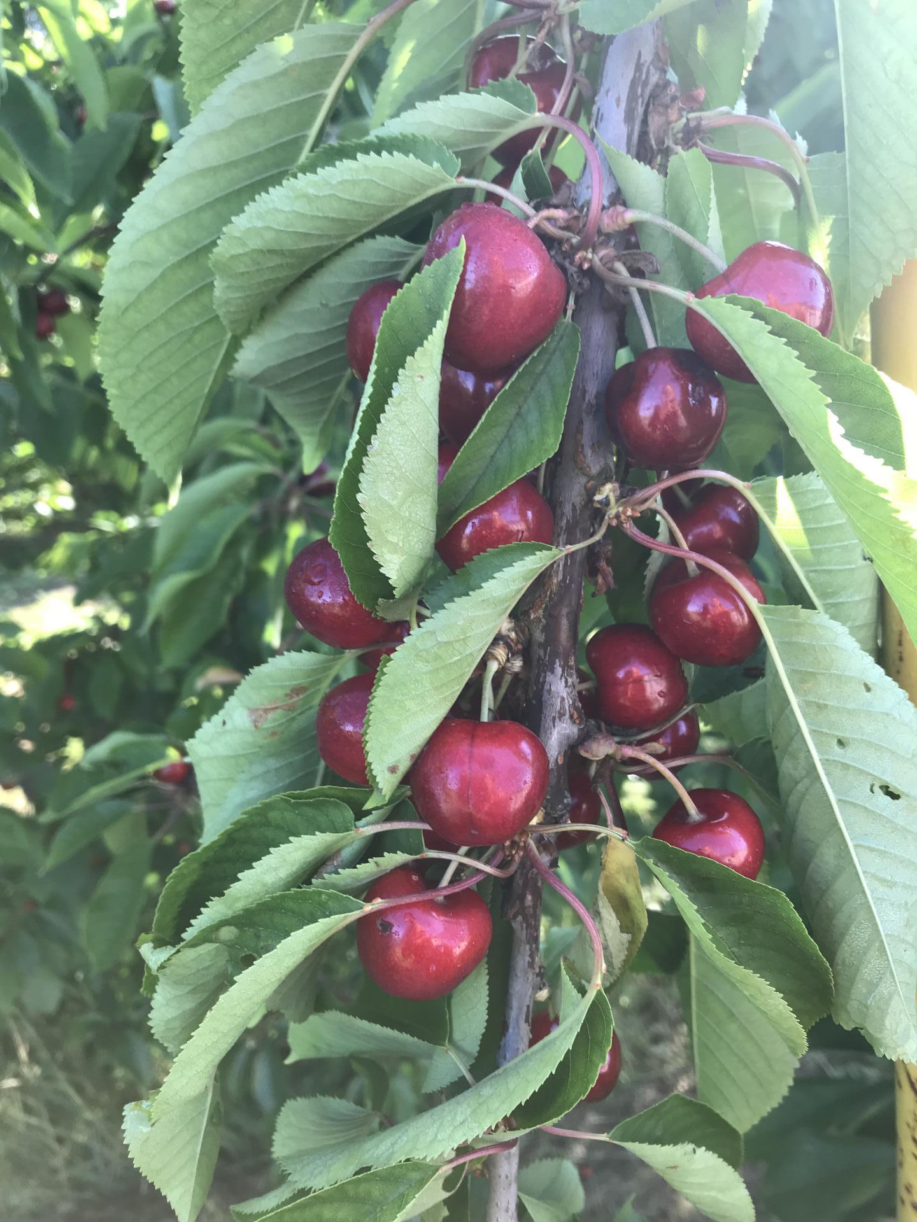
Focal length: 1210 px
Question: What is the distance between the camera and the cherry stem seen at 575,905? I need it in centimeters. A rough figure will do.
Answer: Looks like 21 cm.

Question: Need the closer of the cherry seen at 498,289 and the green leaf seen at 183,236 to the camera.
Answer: the cherry

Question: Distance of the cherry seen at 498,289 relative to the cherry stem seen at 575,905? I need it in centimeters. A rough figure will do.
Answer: My estimate is 11 cm.

